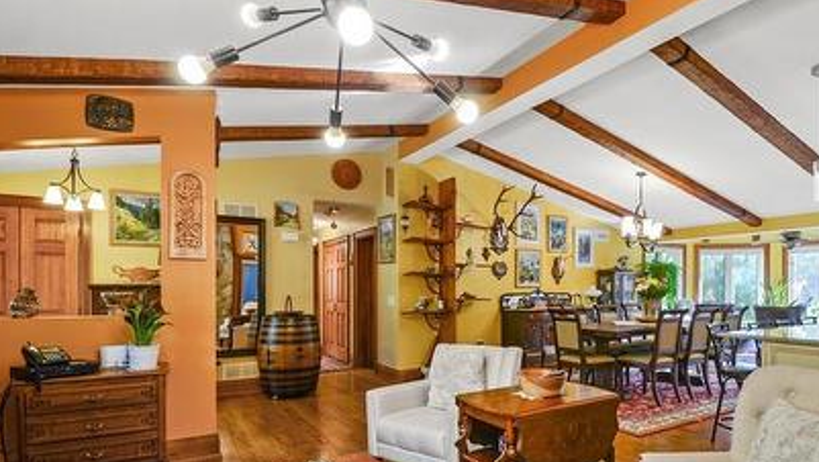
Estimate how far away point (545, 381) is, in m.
2.41
